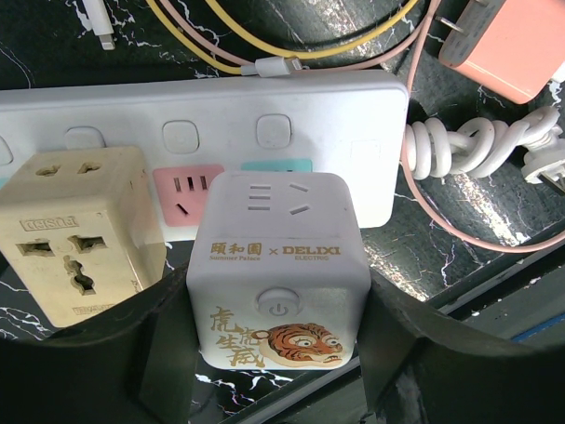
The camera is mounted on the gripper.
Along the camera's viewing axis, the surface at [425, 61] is 18 cm out.
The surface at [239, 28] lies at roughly 16 cm from the camera.
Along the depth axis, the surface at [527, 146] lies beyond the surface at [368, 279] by 9 cm.
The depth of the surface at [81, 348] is 5 cm.
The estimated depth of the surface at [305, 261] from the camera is 11 cm.
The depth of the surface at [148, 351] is 7 cm.
